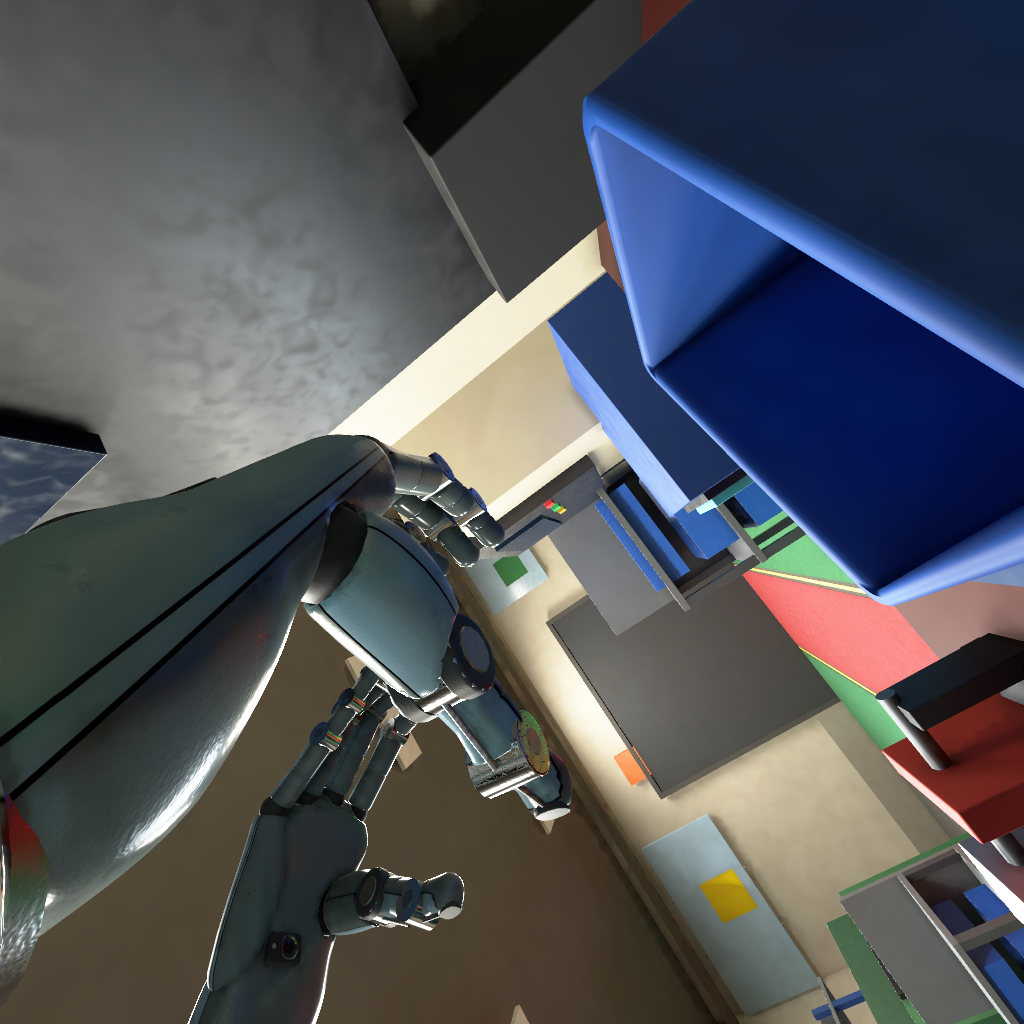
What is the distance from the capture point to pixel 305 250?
1.314 feet

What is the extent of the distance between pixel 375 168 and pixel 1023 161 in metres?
0.428

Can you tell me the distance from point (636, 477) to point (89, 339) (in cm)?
306.3

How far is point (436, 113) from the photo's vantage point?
34.9cm

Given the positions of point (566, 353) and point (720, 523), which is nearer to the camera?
point (566, 353)

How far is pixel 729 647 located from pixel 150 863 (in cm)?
721.8

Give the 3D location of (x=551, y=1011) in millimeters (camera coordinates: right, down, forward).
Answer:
(390, 4930, 4327)

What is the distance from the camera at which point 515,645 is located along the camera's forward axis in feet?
26.826

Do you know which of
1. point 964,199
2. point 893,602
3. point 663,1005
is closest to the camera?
point 964,199

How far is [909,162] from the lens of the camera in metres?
0.092

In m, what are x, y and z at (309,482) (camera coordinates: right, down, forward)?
(-0.046, -0.007, 0.099)

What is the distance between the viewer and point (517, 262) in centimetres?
50.5

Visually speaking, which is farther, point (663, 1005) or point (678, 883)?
point (678, 883)

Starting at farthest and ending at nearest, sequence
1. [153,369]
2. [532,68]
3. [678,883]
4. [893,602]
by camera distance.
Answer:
[678,883], [153,369], [532,68], [893,602]

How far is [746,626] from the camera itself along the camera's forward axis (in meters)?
7.039

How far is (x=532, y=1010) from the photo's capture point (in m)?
4.149

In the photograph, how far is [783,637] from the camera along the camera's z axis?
6.889m

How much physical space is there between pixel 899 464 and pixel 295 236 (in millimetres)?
467

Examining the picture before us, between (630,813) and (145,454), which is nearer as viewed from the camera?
(145,454)

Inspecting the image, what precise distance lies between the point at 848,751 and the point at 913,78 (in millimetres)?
8934

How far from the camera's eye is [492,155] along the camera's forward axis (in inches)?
14.81

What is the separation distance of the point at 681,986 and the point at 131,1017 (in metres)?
7.868

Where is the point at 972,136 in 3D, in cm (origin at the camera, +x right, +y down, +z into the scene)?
(9.3, -7.6, 8.8)
